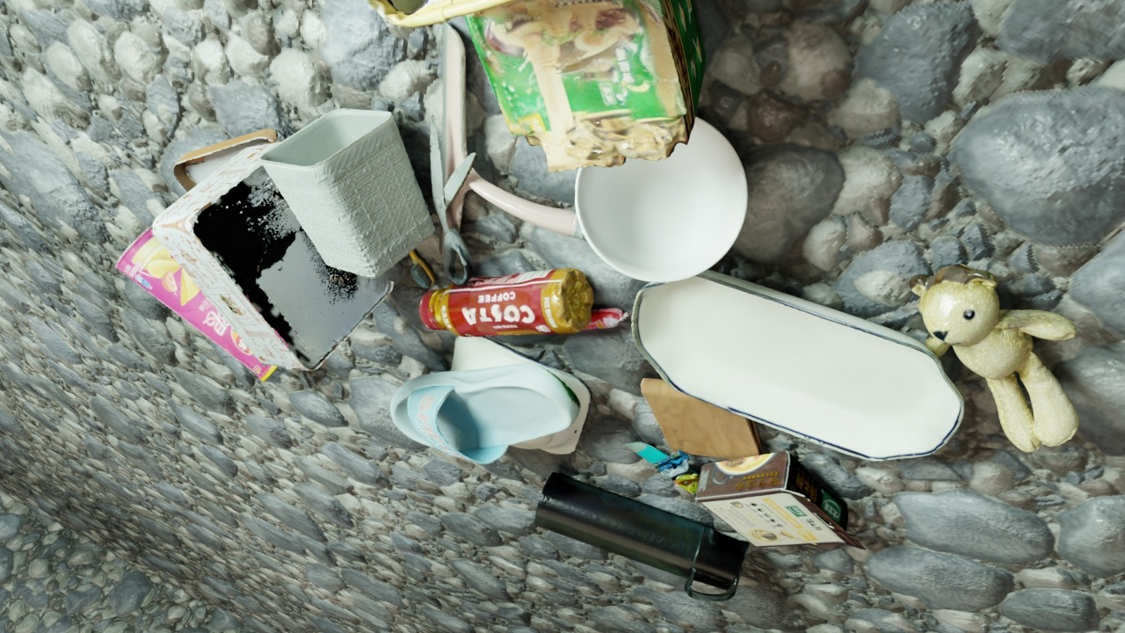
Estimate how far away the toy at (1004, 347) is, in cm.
56.7
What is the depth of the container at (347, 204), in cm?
68.0
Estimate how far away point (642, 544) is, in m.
0.900
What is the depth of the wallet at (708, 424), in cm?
78.9
